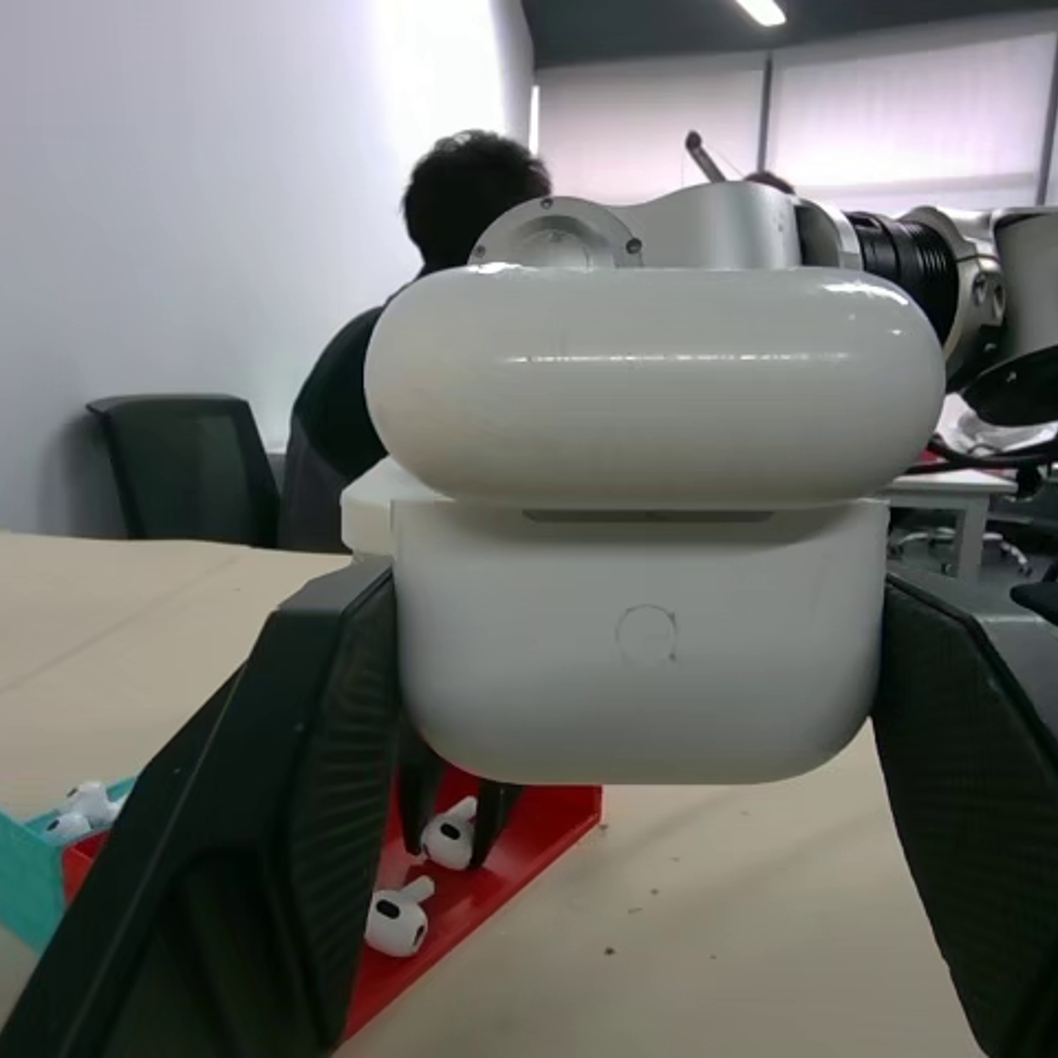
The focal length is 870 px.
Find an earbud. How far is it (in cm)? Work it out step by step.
Position in the image: (395, 926)
Endpoints: (391, 956), (403, 886)
Span in pixels = √((403 − 391)² + (956 − 886)²) = 71 px
True span ≈ 1.8 cm
Distance from the camera = focal length × true span / span in pixels = 870 × 1.8 / 71 = 22.1 cm
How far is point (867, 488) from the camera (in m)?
0.080
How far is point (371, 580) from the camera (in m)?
0.087
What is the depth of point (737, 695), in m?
0.084
